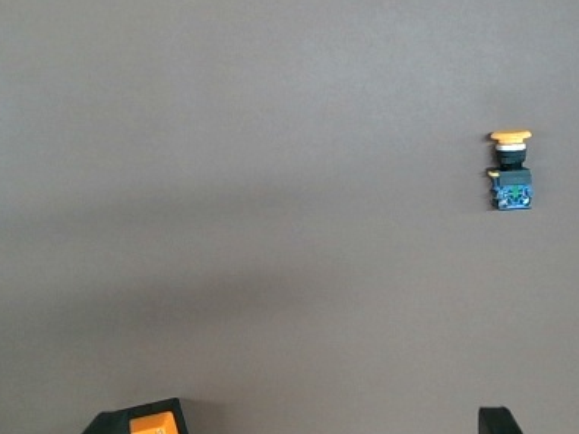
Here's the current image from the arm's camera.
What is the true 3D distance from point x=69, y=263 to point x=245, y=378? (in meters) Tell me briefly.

Straight-line distance, point x=69, y=263 to point x=245, y=378: 0.216 metres.

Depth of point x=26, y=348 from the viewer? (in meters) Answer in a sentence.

Seen from the camera, point x=26, y=348 lies at a depth of 0.636 metres.

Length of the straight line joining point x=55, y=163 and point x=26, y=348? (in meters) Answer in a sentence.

Point x=55, y=163 and point x=26, y=348 are 0.197 metres apart.

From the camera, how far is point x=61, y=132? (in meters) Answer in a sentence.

Along the camera's viewing axis, point x=61, y=132 is 0.598 metres out.

